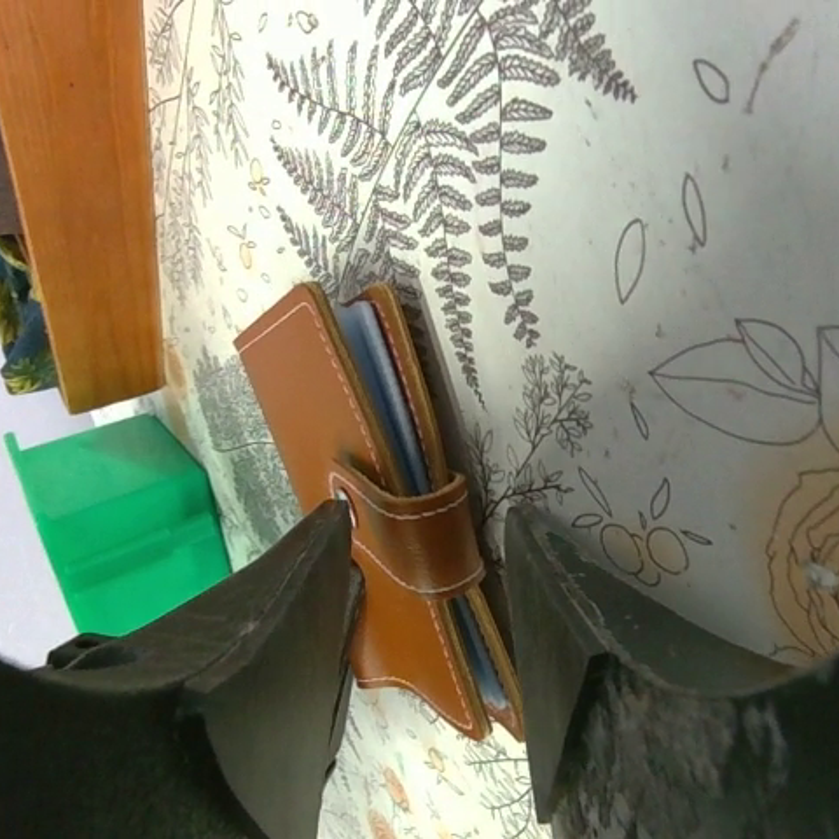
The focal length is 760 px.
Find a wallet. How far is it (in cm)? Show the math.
Position in the image: (329, 357)
Endpoints: (303, 283), (467, 735)
Size in pixels = √((467 − 303)² + (735 − 283)²) = 481 px
Physical size ≈ 10.7 cm
Depth = focal length × physical size / size in pixels = 760 × 10.7 / 481 = 16.9 cm
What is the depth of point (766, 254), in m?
0.090
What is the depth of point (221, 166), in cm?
23.1
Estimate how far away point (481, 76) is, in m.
0.122
